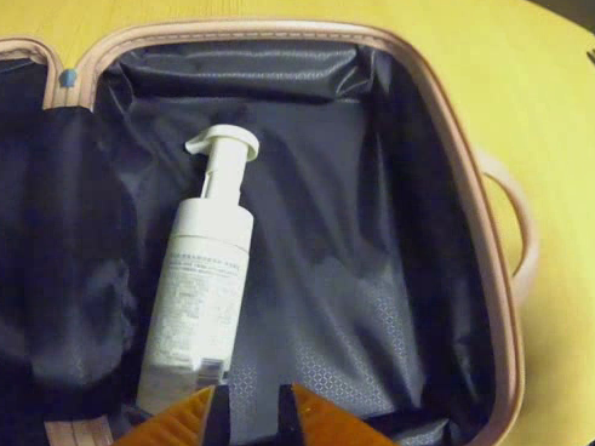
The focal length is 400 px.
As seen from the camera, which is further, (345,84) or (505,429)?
(345,84)

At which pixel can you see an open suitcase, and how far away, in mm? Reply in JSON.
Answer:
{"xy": [511, 307], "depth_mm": 190}

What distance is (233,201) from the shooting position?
22.1 cm

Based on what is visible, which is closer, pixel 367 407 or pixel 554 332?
pixel 367 407

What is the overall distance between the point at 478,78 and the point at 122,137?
1.192ft

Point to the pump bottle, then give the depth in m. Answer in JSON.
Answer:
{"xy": [199, 282], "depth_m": 0.189}

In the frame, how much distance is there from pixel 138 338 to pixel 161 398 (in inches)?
1.81

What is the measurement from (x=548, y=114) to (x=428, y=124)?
28.0cm

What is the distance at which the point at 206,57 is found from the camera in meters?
0.23

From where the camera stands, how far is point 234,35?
0.718 ft

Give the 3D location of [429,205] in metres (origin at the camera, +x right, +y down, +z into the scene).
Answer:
(0.085, -0.012, 0.243)

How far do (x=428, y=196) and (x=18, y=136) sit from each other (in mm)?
254

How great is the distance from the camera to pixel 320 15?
0.34 meters

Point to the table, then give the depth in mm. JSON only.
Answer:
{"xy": [572, 173], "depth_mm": 374}

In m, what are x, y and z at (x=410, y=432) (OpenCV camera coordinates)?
(0.069, 0.139, 0.194)

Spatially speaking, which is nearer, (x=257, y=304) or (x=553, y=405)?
(x=257, y=304)

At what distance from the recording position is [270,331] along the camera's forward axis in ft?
0.73

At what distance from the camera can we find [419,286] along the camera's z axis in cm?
24.1

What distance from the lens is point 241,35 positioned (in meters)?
0.22

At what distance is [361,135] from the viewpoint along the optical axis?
0.28 meters
